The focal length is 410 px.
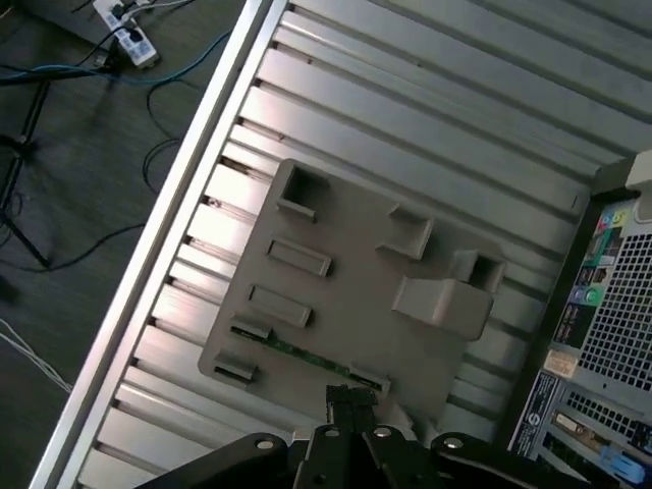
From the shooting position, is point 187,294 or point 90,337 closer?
point 187,294

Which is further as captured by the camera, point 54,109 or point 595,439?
point 54,109

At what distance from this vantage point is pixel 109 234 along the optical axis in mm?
1191

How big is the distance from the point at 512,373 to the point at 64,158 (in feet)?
4.323

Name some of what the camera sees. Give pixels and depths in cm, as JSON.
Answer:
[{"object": "grey fixture", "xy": [347, 269], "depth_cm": 36.1}, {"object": "power strip", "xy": [127, 42], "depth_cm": 119.1}]

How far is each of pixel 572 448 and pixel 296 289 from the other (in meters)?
0.249

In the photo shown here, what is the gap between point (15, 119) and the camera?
3.839 feet

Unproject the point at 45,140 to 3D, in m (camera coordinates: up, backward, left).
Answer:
(0.331, -1.196, 0.836)

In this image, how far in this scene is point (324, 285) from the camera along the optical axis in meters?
0.360

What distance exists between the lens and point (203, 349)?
1.166 ft

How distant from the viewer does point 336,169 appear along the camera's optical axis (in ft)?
1.222

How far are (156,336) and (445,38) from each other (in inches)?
15.20

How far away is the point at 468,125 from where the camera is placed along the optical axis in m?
0.377

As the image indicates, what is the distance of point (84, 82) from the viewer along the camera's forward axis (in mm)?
1207

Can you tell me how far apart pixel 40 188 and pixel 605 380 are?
1413 millimetres

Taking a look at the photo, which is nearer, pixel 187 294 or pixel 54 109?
pixel 187 294

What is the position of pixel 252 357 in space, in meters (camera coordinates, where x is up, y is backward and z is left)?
(-0.094, -0.355, 0.063)

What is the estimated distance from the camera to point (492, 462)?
0.105 metres
